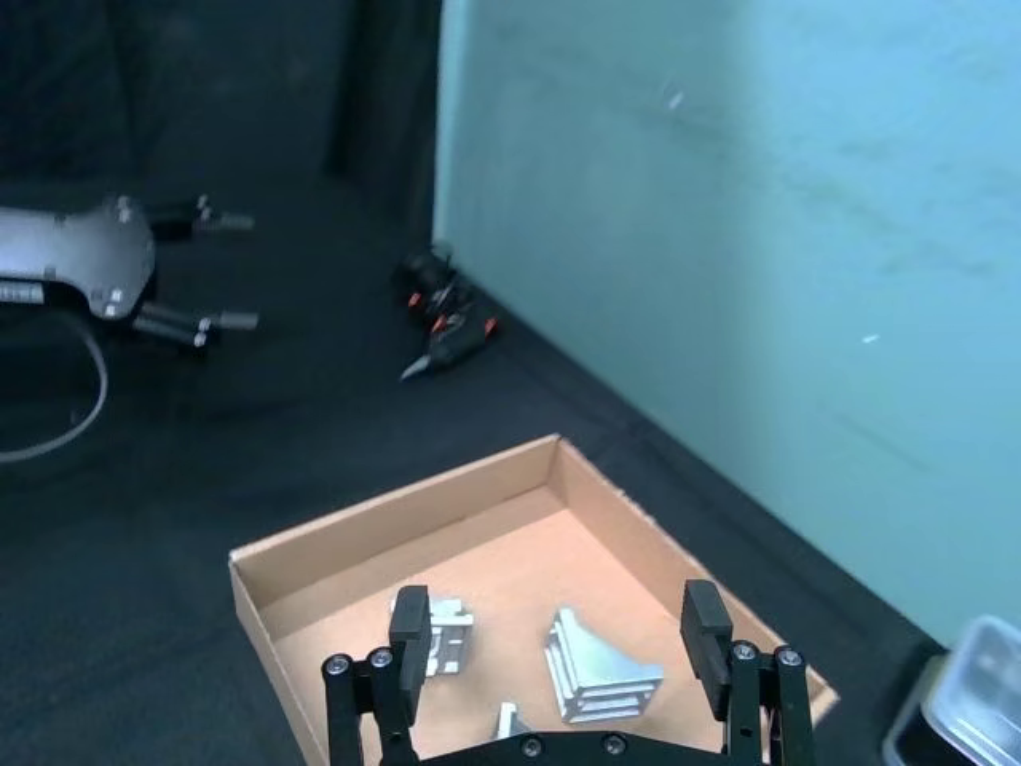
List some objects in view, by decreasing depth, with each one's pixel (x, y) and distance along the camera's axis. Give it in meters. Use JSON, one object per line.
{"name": "black orange tool", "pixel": [426, 283], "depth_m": 0.537}
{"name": "black orange tool", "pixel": [458, 335], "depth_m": 0.507}
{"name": "cardboard box", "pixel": [522, 533], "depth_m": 0.377}
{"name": "clear plastic container", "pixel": [973, 702], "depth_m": 0.280}
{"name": "silver metal bracket", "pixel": [452, 626], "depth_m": 0.276}
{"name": "silver metal bracket", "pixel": [594, 680], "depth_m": 0.270}

